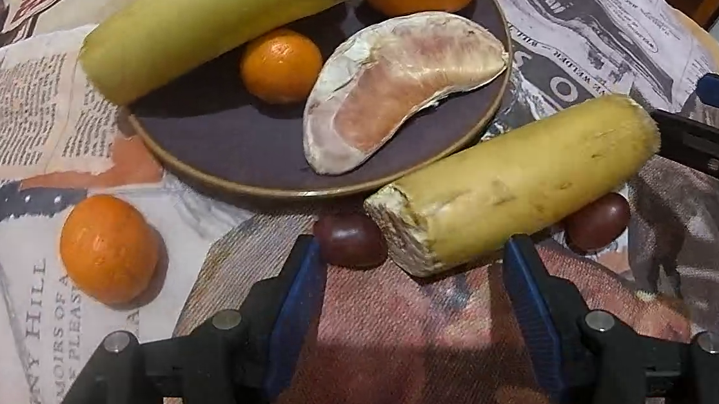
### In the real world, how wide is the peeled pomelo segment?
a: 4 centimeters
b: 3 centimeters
a

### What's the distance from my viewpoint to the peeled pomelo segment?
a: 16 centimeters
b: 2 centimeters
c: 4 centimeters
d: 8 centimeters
a

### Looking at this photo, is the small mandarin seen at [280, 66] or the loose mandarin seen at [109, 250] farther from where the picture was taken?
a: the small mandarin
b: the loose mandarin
a

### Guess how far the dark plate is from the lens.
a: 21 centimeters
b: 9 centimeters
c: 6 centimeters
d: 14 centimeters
d

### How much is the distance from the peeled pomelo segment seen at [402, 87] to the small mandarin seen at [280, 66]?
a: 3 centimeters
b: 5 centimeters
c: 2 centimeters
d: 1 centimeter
b

